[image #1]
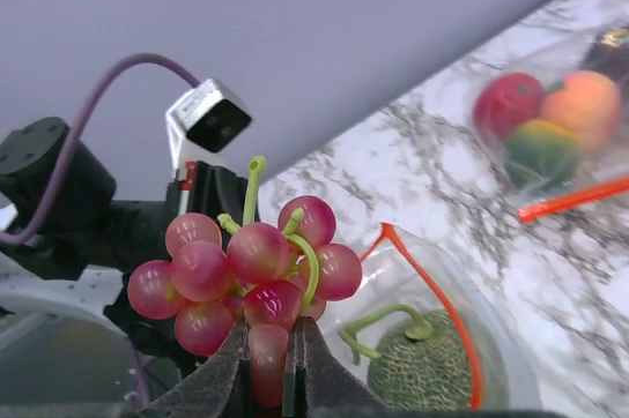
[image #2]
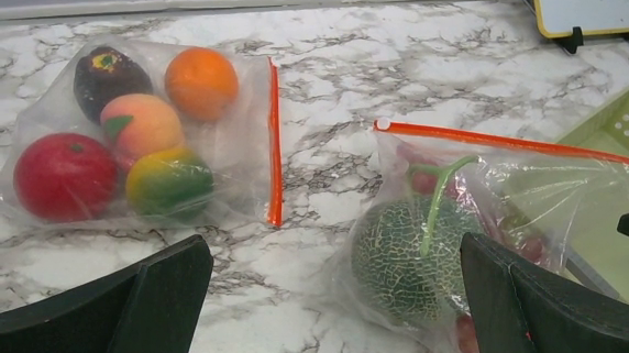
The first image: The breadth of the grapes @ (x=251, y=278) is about 1.9 centimetres.
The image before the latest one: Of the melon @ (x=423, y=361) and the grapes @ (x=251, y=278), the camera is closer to the grapes.
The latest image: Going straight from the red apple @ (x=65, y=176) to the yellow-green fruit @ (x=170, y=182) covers 8.7 centimetres.
